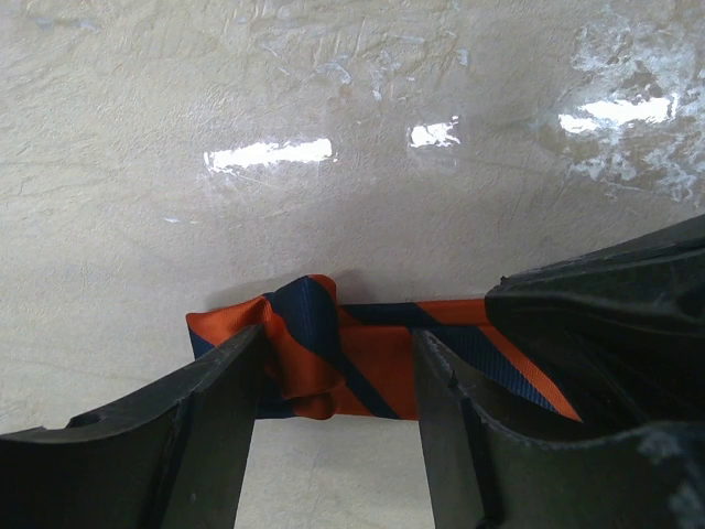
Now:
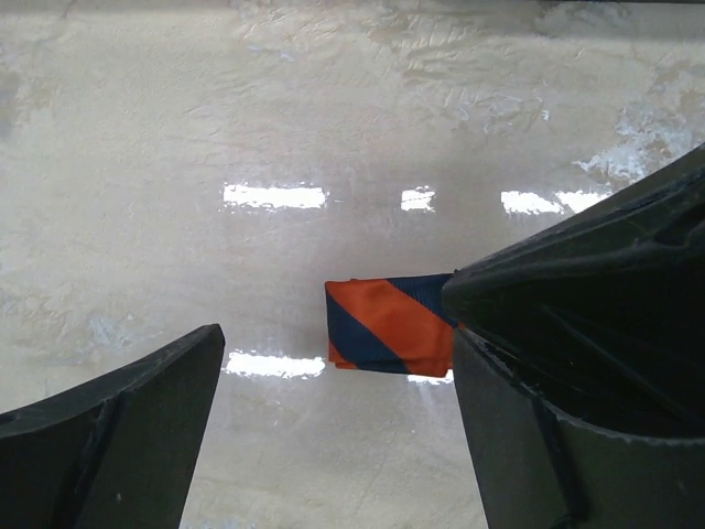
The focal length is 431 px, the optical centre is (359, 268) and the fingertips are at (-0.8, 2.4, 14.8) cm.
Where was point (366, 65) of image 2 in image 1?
[196, 22]
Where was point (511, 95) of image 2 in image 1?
[409, 34]
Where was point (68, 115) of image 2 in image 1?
out of view
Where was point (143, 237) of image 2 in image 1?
out of view
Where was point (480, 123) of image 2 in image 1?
[369, 85]
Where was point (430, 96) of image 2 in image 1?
[292, 55]
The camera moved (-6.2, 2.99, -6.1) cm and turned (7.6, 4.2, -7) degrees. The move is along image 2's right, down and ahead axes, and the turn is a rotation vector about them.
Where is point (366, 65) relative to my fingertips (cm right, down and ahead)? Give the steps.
In image 1: (196, 22)
Lens distortion: small
Without the rotation = (196, 22) rotated by (-7.6, -4.2, 7) degrees = (198, 69)
Disparity in x = 198 - 366 = -168 px
Pixels from centre = 198 - 359 = -161 px
Depth = (focal length * move right - pixels from centre * move ahead) / disparity = (431 * (-6.2) - (-161) * (-6.1)) / (-168) = (-2672.2 - 982.1) / (-168) = -3654.3 / (-168) = 21.8 cm
Right of the camera = (x - centre x) * depth / focal length = (366 - 359) * 21.8 / 431 = 0.4 cm
Down from the camera = (y - centre y) * depth / focal length = (65 - 268) * 21.8 / 431 = -10.3 cm
Offset = (right, down, depth) - fingertips = (0.4, -10.3, 21.8) - (-0.8, 2.4, 14.8) = (1.2, -12.7, 7.0) cm
If I closed now, would that point be between the fingertips? no
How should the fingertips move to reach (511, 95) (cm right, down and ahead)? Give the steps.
In image 1: (409, 34)
Lens distortion: small
Without the rotation = (409, 34) rotated by (-7.6, -4.2, 7) degrees = (398, 110)
Disparity in x = 398 - 511 = -113 px
Pixels from centre = 398 - 359 = 39 px
Depth = (focal length * move right - pixels from centre * move ahead) / disparity = (431 * (-6.2) - 39 * (-6.1)) / (-113) = (-2672.2 - (-237.9)) / (-113) = -2434.3 / (-113) = 21.5 cm
Right of the camera = (x - centre x) * depth / focal length = (511 - 359) * 21.5 / 431 = 7.6 cm
Down from the camera = (y - centre y) * depth / focal length = (95 - 268) * 21.5 / 431 = -8.6 cm
Offset = (right, down, depth) - fingertips = (7.6, -8.6, 21.5) - (-0.8, 2.4, 14.8) = (8.4, -11.0, 6.7) cm
If I closed now, would that point be between the fingertips? no
